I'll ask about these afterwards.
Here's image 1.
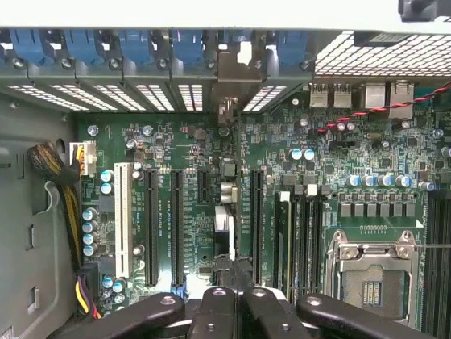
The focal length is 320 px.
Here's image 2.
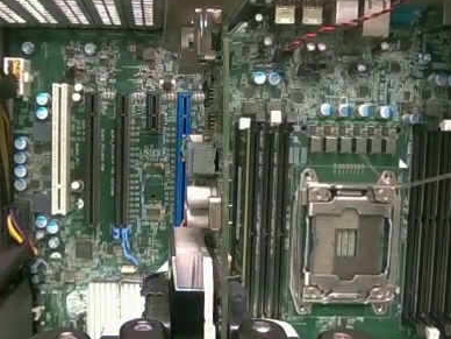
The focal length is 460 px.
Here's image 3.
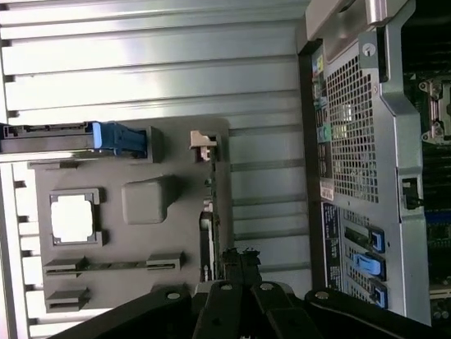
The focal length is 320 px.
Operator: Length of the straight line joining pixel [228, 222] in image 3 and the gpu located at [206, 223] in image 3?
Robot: 7.9 centimetres
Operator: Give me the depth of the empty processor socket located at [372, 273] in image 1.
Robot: 25.6 centimetres
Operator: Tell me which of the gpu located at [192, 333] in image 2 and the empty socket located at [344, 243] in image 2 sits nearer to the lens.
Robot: the gpu
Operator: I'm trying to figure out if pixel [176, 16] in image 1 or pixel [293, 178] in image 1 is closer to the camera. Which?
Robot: pixel [176, 16] in image 1
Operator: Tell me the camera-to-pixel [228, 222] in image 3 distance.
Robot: 36.8 centimetres
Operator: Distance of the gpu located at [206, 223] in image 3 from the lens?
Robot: 29.3 centimetres
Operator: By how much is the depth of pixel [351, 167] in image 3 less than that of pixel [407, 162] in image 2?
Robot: 6.3 centimetres
